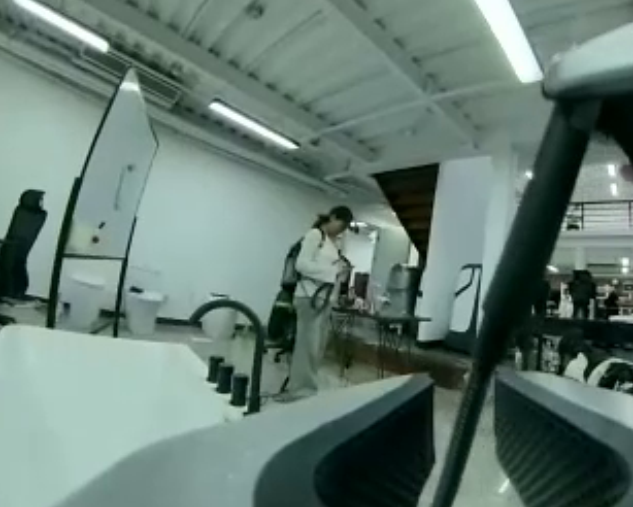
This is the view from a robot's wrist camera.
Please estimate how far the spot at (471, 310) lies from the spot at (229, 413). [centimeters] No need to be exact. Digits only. 310
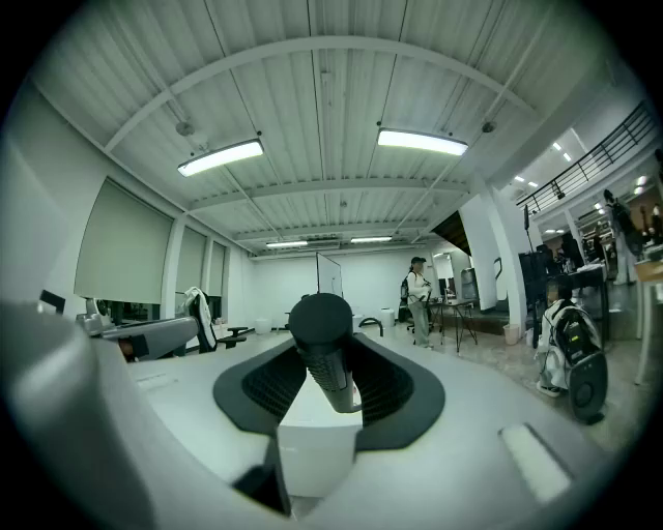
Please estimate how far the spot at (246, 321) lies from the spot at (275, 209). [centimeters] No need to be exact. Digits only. 372
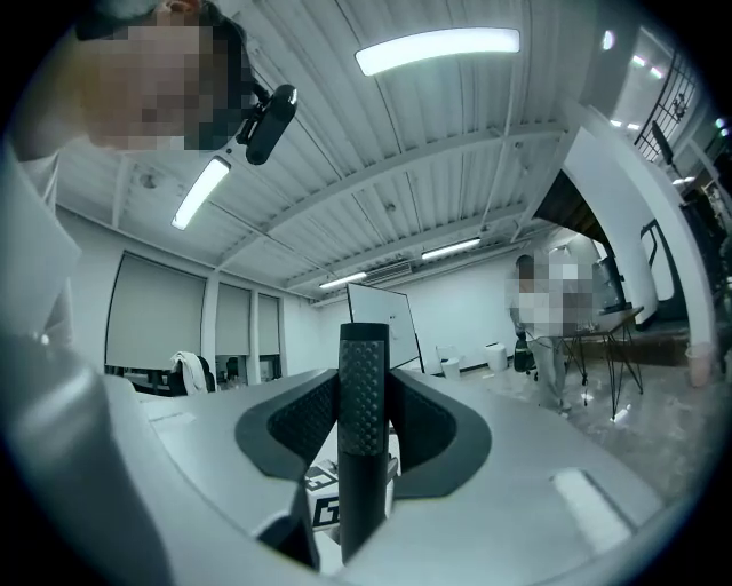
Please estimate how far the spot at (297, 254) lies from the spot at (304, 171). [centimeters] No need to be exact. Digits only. 158
